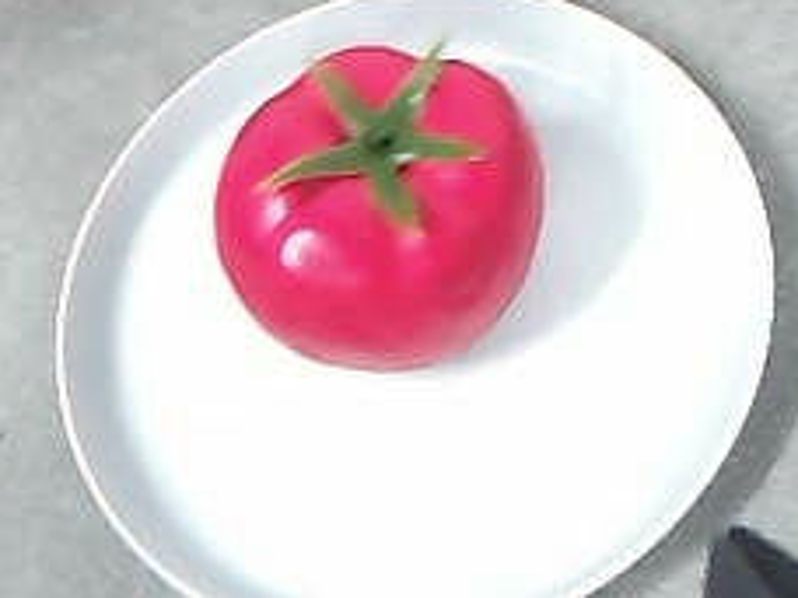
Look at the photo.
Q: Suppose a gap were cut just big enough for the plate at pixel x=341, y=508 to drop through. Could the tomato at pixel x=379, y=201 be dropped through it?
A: yes
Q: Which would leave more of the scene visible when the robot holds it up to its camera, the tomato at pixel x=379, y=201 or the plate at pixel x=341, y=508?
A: the tomato
